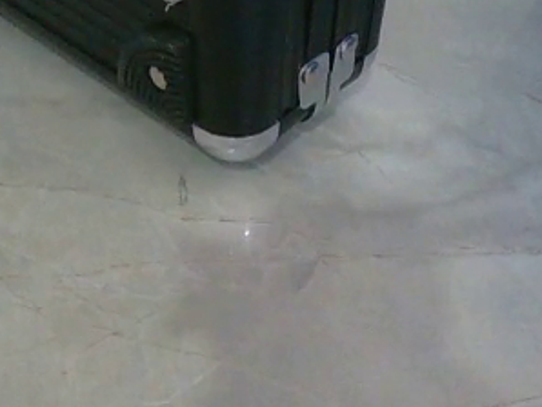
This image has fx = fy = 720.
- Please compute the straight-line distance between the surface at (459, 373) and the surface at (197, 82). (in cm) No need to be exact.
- Approximately 9 cm.
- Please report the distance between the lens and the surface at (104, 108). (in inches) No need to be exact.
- Approximately 8 in.
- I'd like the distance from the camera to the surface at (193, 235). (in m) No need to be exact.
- Approximately 0.18 m.
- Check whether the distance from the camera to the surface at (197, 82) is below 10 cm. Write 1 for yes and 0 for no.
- 0
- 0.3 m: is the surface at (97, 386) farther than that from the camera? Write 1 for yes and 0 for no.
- 0
